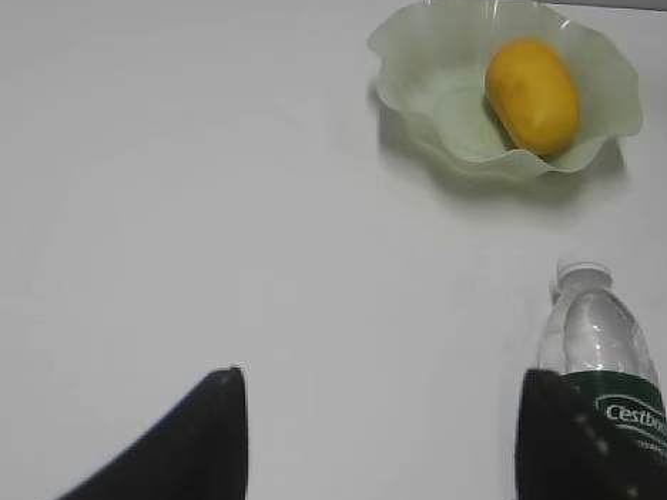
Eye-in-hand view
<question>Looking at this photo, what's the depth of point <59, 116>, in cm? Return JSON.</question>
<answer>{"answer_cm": 53.2}</answer>
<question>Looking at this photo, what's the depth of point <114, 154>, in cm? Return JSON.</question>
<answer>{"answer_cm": 50.8}</answer>
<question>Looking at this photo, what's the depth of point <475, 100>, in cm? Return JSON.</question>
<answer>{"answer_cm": 57.9}</answer>
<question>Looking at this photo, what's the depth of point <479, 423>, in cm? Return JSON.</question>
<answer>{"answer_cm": 38.9}</answer>
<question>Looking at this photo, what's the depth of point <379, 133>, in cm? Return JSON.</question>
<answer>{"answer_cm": 54.6}</answer>
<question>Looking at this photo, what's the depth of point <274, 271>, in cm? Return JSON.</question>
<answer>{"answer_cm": 44.9}</answer>
